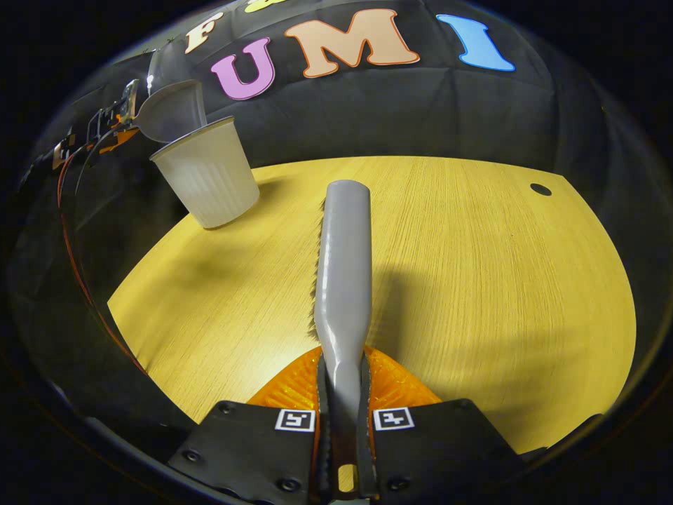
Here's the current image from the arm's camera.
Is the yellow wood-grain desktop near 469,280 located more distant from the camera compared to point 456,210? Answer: no
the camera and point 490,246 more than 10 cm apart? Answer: yes
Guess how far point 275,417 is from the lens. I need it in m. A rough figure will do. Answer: about 0.06 m
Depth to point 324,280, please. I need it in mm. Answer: about 121 mm
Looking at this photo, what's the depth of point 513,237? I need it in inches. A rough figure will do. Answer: about 10 in
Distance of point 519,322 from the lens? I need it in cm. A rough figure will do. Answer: about 16 cm
